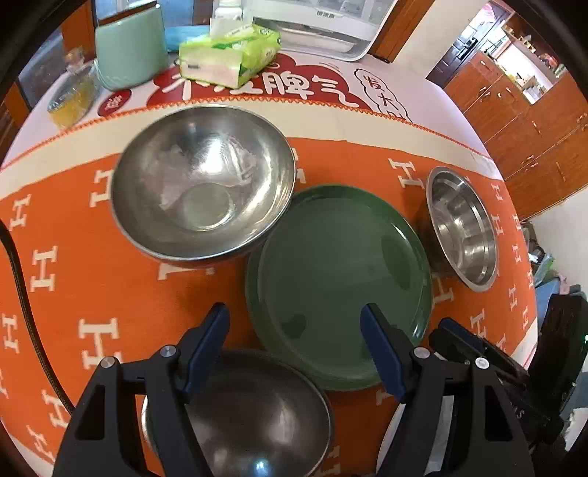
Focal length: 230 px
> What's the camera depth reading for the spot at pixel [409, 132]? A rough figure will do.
It's roughly 30 cm from the lens.
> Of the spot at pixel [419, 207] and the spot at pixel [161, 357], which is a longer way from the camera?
The spot at pixel [419, 207] is further away.
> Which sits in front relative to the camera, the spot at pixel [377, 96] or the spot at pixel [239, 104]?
The spot at pixel [239, 104] is closer to the camera.
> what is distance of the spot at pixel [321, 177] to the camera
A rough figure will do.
22 cm.
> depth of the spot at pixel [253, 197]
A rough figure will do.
About 15 cm.
